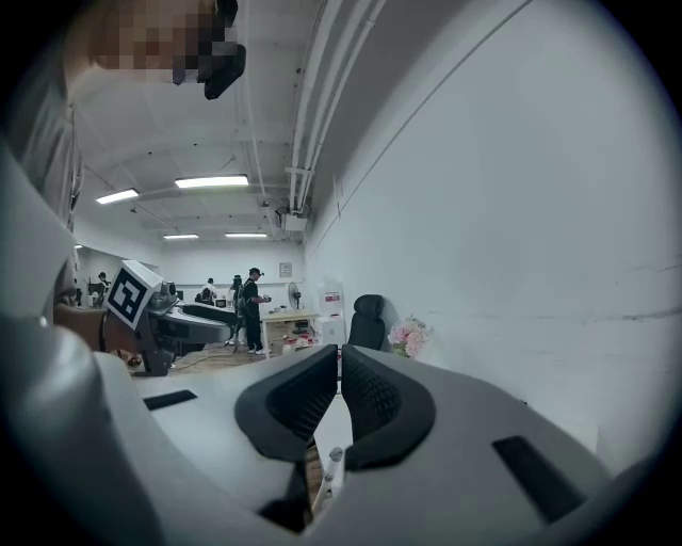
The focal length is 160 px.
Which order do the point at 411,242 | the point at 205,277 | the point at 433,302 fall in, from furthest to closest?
1. the point at 205,277
2. the point at 411,242
3. the point at 433,302

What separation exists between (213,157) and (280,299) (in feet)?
12.818

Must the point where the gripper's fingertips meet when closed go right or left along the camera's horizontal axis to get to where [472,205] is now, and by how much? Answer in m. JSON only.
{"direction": "right", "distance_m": 0.507}

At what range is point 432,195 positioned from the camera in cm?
67.7

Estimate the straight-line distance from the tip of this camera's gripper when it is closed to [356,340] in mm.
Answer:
1212

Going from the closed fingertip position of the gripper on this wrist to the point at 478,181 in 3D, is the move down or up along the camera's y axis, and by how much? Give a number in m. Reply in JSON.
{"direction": "up", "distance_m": 0.381}

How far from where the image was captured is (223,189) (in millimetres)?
2852

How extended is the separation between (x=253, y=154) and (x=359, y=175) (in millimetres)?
2281

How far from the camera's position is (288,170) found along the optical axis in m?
1.837

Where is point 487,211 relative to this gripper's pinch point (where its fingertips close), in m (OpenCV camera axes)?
(0.525, -0.259, 0.334)

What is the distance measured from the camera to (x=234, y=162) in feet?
7.810

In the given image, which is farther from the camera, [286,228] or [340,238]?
[286,228]

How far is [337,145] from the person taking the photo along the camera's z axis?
1.952 meters

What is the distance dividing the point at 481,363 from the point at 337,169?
2.418 metres

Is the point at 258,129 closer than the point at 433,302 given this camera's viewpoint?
No

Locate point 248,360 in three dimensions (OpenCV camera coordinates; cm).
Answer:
(-162.3, 159.7, 236.8)

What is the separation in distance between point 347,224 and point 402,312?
113.5 centimetres

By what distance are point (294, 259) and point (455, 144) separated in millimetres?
4796

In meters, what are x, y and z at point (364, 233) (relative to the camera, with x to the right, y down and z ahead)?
(0.200, -0.316, 1.365)

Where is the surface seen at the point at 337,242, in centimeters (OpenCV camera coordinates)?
(-6.0, -35.3, 209.0)

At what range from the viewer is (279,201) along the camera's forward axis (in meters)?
3.546

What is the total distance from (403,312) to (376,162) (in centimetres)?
112.0

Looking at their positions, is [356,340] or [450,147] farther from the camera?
[356,340]

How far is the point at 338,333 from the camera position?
1.852m

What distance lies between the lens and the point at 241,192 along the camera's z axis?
10.134 feet

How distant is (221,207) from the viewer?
3.480 metres

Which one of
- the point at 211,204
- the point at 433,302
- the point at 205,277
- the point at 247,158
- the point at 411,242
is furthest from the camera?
the point at 205,277
